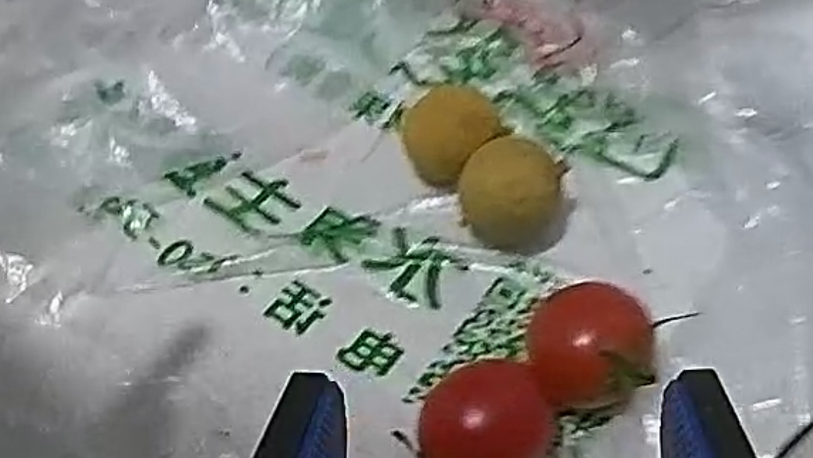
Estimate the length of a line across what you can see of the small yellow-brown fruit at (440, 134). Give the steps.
Actual size ≈ 2.5 cm
Edges: (412, 162), (483, 94)
Size in pixels = √((483 − 412)² + (162 − 94)²) = 98 px
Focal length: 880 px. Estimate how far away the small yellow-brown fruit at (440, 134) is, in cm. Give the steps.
Depth = focal length × actual size / size in pixels = 880 × 2.5 / 98 = 22.4 cm
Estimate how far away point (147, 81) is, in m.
0.25
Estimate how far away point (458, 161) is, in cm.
21.8
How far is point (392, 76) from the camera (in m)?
0.26
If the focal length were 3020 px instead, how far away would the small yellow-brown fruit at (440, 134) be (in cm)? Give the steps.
Depth = focal length × actual size / size in pixels = 3020 × 2.5 / 98 = 77.0 cm
